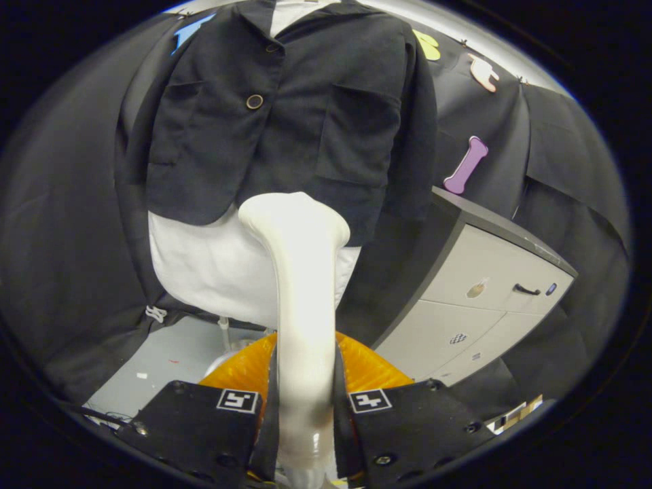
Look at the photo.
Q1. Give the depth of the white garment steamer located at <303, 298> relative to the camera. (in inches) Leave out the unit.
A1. 4.6

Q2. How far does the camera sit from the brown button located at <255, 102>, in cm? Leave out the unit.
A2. 20.8

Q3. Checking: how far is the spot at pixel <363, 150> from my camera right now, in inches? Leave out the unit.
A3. 9.8

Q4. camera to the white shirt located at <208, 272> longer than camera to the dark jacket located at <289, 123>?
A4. Yes.

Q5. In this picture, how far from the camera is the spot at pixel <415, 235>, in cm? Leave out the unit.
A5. 32.8

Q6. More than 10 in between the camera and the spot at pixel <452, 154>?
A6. Yes.

